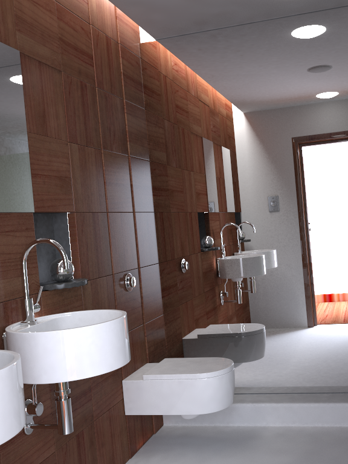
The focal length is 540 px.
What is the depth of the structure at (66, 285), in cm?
226.5
